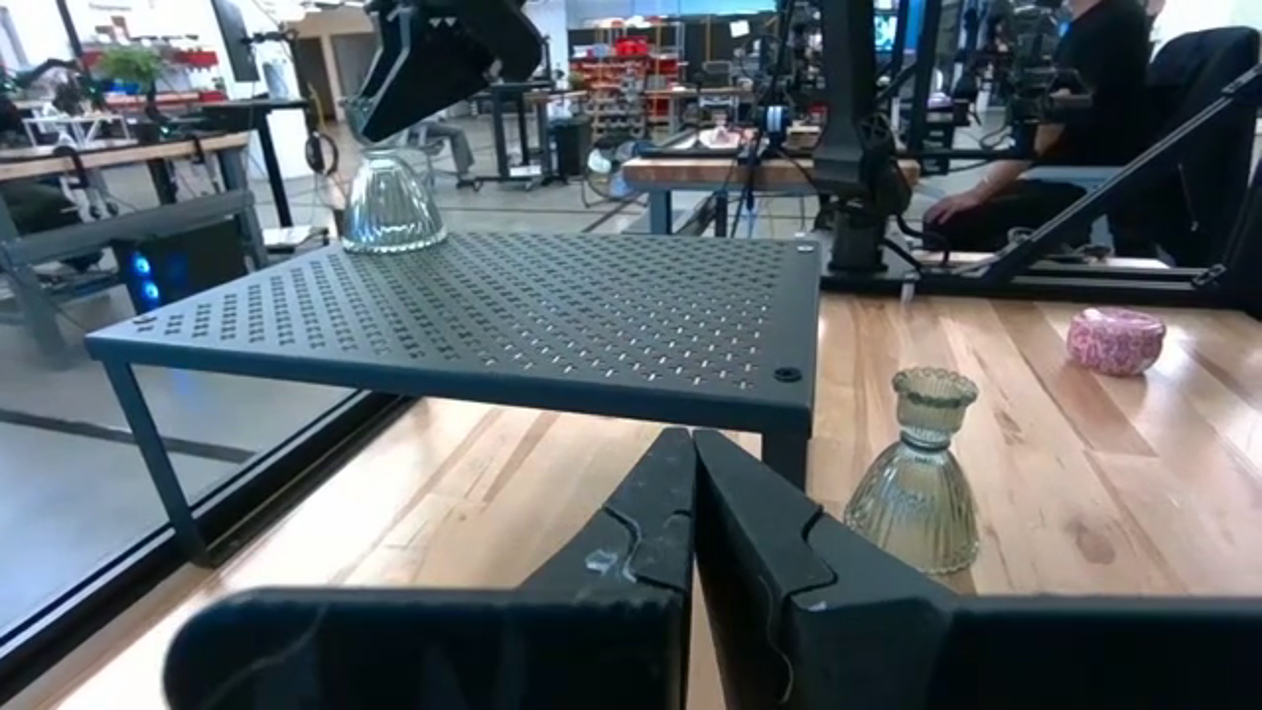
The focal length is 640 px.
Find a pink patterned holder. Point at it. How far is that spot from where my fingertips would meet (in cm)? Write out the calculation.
Where the fingertips would meet: at (694, 474), depth ≈ 11.0 cm
Pink patterned holder: at (1115, 334), depth ≈ 50.3 cm
Forward = object depth - fingertip depth = 50.3 - 11.0 = 39.3 cm
Right of the fingertips ≈ 37.1 cm
Down from the fingertips ≈ -4.2 cm
Distance = sqrt(forward^2 + right^2 + down^2) = sqrt(39.3^2 + 37.1^2 + (-4.2)^2) = 54.2 cm
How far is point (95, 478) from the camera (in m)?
1.932
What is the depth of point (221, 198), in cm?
327.3
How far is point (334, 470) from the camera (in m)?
0.418
